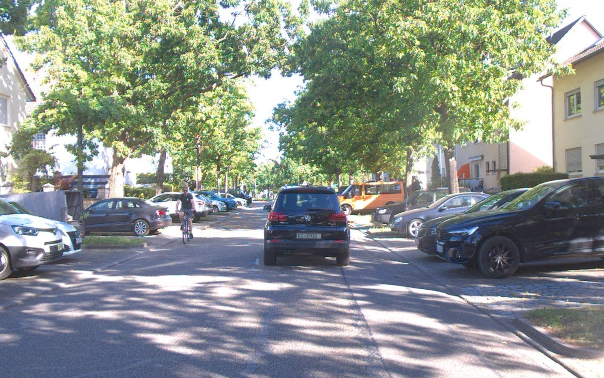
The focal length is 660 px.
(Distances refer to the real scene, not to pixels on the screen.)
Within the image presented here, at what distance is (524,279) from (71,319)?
726 cm

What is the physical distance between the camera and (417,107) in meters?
24.3

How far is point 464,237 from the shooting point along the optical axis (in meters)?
11.8

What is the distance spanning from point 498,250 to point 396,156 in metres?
34.2

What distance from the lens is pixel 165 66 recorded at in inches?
1174

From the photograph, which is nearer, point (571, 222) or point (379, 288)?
point (379, 288)

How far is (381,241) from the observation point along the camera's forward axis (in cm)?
2090

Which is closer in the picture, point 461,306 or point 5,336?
point 5,336

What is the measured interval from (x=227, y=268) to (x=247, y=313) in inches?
206

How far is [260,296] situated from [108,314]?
2.23 metres

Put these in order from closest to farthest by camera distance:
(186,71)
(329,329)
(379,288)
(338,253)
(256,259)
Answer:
(329,329)
(379,288)
(338,253)
(256,259)
(186,71)

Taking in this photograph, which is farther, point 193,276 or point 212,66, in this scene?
point 212,66

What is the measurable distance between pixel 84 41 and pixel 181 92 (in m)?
7.43

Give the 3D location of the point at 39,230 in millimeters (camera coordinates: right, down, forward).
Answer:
(-5186, 769, 13234)

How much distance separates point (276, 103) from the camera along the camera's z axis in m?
47.5

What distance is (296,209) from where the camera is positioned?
43.1 ft

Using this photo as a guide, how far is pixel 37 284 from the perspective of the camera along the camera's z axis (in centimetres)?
1234

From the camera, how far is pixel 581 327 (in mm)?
7106

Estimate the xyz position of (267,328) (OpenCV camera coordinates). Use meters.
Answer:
(-0.39, 1.52, 7.58)

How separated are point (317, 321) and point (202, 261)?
7.77m

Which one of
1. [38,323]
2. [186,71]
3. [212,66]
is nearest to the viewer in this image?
[38,323]

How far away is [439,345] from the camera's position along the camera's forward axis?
6.67 meters

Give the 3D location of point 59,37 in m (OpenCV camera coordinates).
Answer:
(-9.15, -5.43, 25.29)
